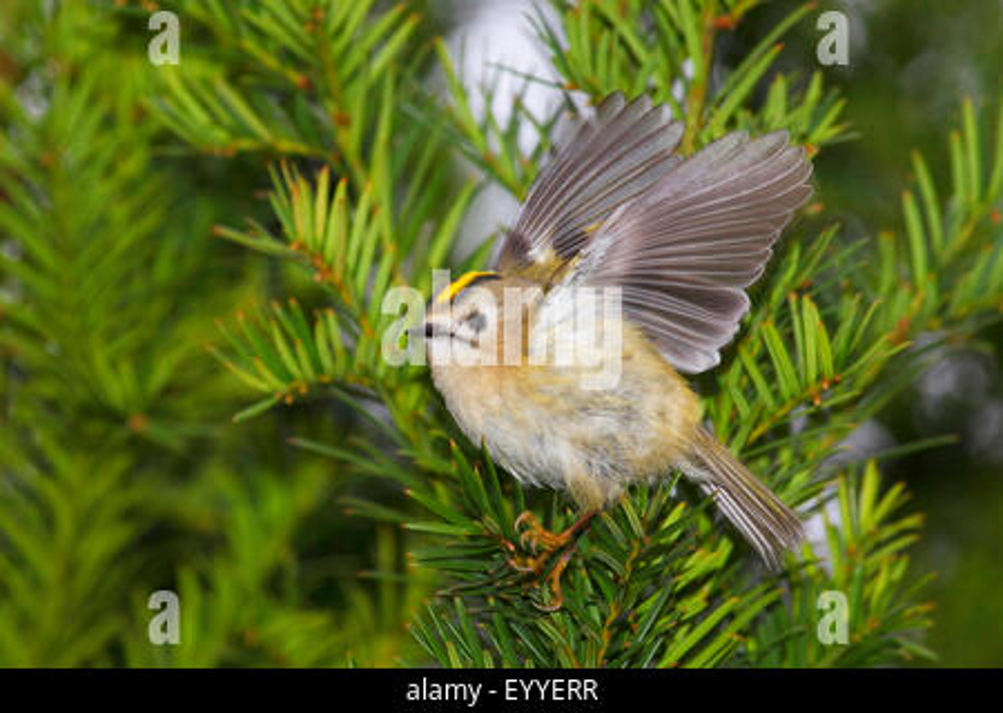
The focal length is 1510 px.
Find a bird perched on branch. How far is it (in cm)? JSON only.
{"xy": [627, 321], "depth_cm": 27.8}
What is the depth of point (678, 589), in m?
0.248
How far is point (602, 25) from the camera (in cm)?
28.1
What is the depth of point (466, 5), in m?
0.351
